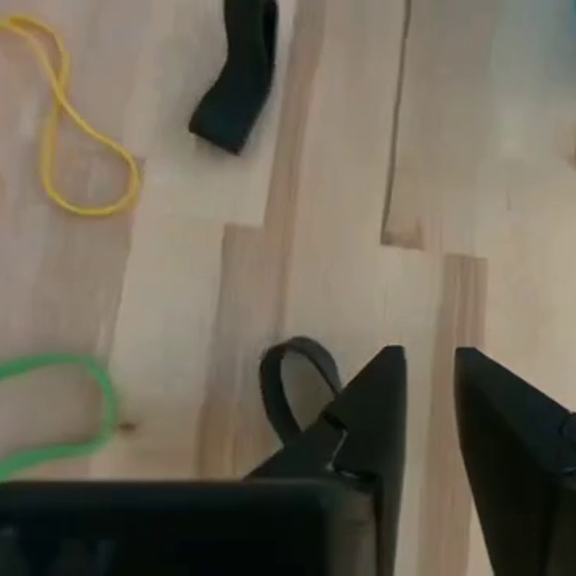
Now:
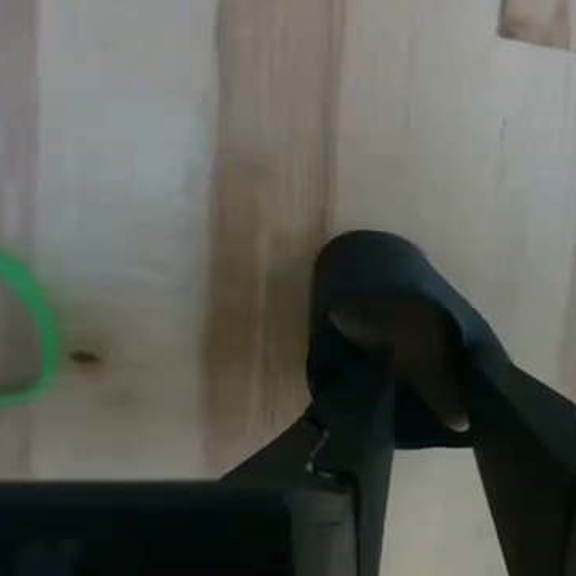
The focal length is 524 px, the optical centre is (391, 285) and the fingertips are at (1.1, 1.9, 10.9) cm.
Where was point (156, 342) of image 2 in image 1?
[173, 416]
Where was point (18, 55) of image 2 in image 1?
[115, 261]
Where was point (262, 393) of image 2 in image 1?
[232, 452]
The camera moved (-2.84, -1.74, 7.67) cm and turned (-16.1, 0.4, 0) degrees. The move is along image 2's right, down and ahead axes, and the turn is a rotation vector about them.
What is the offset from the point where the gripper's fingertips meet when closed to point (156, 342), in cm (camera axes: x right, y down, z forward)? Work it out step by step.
Same point in image 1: (173, 416)
Lens distortion: small
Without the rotation = (173, 416) rotated by (16.1, -0.4, 0) degrees = (175, 266)
Parallax in y = 266 - 342 = -76 px
Pixels from centre = 266 - 285 = -19 px
Depth = (focal length * move down - pixels from centre * move ahead) / parallax = (524 * (-1.74) - (-19) * 7.67) / (-76) = (-911.76 - (-145.73)) / (-76) = -766.03 / (-76) = 10.1 cm
Right of the camera = (x - centre x) * depth / focal length = (156 - 391) * 10.1 / 524 = -4.5 cm
Down from the camera = (y - centre y) * depth / focal length = (342 - 285) * 10.1 / 524 = 1.1 cm
Offset = (right, down, depth) - fingertips = (-4.5, 1.1, 10.1) - (1.1, 1.9, 10.9) = (-5.6, -0.8, -0.8) cm
Between the fingers? no
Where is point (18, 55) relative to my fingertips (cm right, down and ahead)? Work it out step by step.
Same point in image 1: (115, 261)
Lens distortion: small
Without the rotation = (115, 261) rotated by (16.1, -0.4, 0) degrees = (95, 107)
Parallax in x = 95 - 18 = 77 px
Pixels from centre = 95 - 391 = -296 px
Depth = (focal length * move right - pixels from centre * move ahead) / parallax = (524 * (-2.84) - (-296) * 7.67) / 77 = (-1488.16 - (-2270.32)) / 77 = 782.16 / 77 = 10.2 cm
Right of the camera = (x - centre x) * depth / focal length = (18 - 391) * 10.2 / 524 = -7.3 cm
Down from the camera = (y - centre y) * depth / focal length = (55 - 285) * 10.2 / 524 = -4.5 cm
Offset = (right, down, depth) - fingertips = (-7.3, -4.5, 10.2) - (1.1, 1.9, 10.9) = (-8.4, -6.4, -0.7) cm
Between the fingers? no
